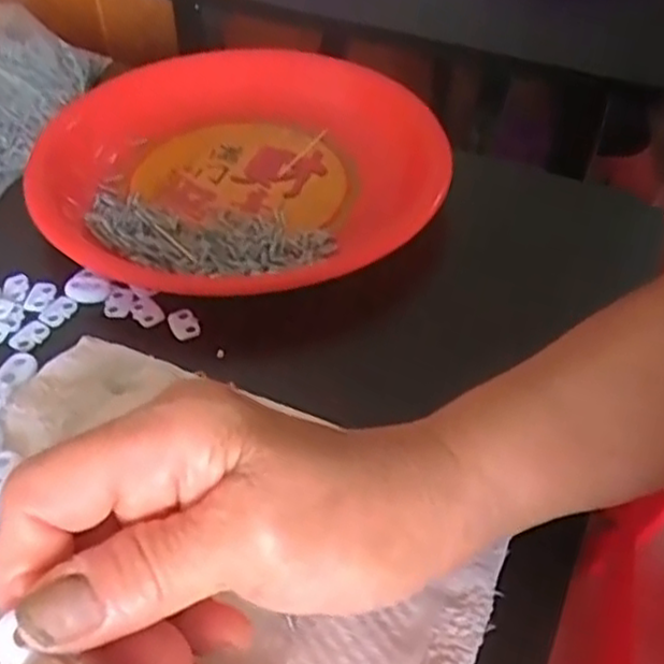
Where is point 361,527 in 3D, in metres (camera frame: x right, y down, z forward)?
(0.008, 0.050, 0.201)

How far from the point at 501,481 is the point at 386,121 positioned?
30.5 centimetres

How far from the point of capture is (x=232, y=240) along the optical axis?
41.3 centimetres

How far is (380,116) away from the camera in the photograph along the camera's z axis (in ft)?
1.597

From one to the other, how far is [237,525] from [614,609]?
748 millimetres

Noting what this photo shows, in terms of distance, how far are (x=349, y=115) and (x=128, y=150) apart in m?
0.139

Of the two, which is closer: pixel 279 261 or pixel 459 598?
pixel 459 598

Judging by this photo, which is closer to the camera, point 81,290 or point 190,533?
point 190,533

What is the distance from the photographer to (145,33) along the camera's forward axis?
694 mm

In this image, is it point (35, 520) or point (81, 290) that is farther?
point (81, 290)

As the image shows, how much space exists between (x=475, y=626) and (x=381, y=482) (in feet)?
0.301

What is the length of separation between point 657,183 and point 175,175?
1.107 meters

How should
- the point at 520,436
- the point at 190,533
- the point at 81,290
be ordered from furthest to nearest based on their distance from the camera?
the point at 81,290 > the point at 520,436 > the point at 190,533

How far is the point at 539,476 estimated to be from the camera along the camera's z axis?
0.243 m

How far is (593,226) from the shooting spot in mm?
503

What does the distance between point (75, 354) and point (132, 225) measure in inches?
3.70

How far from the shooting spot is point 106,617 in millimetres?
193

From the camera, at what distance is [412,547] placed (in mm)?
209

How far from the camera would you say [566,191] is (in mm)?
480

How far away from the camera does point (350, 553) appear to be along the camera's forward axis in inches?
7.82

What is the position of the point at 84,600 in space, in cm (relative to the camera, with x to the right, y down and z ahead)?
(-6.0, 6.5, 19.2)

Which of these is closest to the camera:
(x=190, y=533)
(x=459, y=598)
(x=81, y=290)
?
(x=190, y=533)

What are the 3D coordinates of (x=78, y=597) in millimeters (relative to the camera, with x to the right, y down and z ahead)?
(-62, 65, 192)
